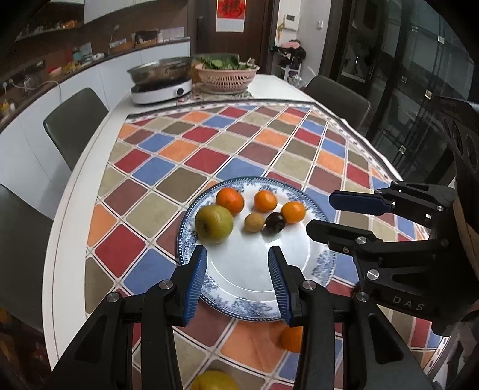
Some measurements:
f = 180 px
<question>If the true camera distance of the induction cooker were mistakenly recorded as the distance of the dark purple fruit at (274, 222), would the recorded value for the dark purple fruit at (274, 222) be too high or too low?
a: too high b: too low</question>
<answer>a: too high</answer>
<question>If the small tan fruit at (254, 222) and the induction cooker swapped places, which way would the small tan fruit at (254, 222) have to move across the image, left or right?
a: right b: left</question>
<answer>b: left</answer>
<question>Held up as a printed transparency and seen from its reverse side, which side of the induction cooker would the dark purple fruit at (274, 222) be on, right or left?
a: left b: right</question>
<answer>a: left</answer>
<question>At a constant speed, which of the induction cooker or the green apple would the camera reach later if heading straight for it?
a: the induction cooker b: the green apple</question>
<answer>a: the induction cooker</answer>
<question>Should a rope on the checkered cloth at (167, 168) be pulled leftwards to centre it in the frame?
a: yes b: no</question>
<answer>b: no</answer>
